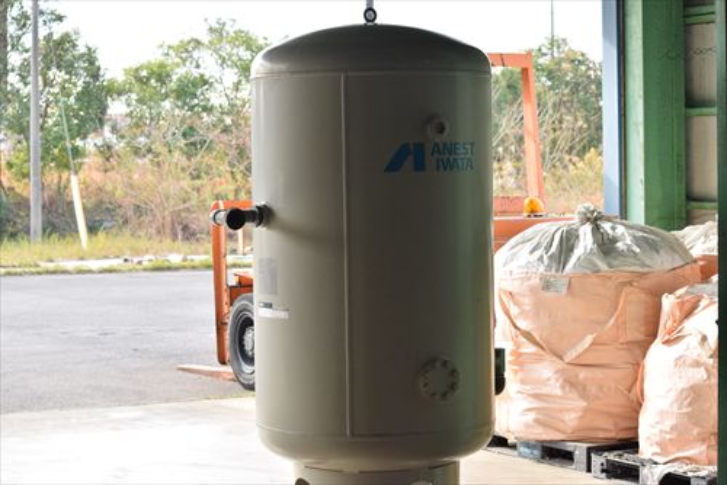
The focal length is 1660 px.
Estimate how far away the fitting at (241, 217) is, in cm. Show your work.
Opposite edges: (211, 221), (272, 214)
Physical span ~ 25.0 cm
Apparent span = sqrt((272 - 211)**2 + (221 - 214)**2) = 61 px
Distance = focal length * physical span / apparent span = 1660 * 25.0 / 61 = 680.3 cm
